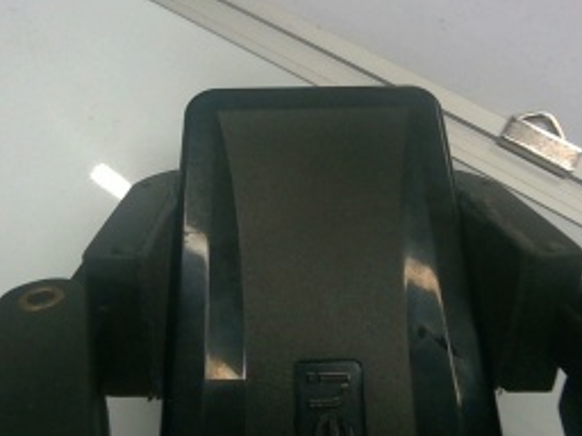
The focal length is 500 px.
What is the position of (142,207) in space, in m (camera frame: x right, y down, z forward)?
(-0.025, -0.002, 0.083)

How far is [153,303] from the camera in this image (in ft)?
0.24

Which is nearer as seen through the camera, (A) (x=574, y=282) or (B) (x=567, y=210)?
(A) (x=574, y=282)

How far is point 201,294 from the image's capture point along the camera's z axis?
7.7cm

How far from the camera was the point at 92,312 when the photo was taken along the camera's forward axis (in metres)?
0.07

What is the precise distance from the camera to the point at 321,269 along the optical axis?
0.08 metres

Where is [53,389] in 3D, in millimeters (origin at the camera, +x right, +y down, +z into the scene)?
(-26, 19, 52)

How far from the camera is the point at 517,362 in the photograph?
7.5 centimetres

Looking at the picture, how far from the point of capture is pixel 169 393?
7.3 cm

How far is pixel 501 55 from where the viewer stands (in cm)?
15.1

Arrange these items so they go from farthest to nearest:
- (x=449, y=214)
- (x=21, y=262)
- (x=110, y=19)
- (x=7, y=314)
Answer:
1. (x=110, y=19)
2. (x=21, y=262)
3. (x=449, y=214)
4. (x=7, y=314)

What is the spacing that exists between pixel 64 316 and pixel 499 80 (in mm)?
134

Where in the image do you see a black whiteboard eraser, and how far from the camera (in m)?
[312,282], 0.077 m

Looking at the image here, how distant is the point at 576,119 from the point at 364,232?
0.10m

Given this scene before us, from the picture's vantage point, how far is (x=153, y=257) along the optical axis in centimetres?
7.3

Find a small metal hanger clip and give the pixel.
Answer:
(537, 139)

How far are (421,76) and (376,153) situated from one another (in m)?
0.07

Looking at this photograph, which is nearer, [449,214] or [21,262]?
[449,214]
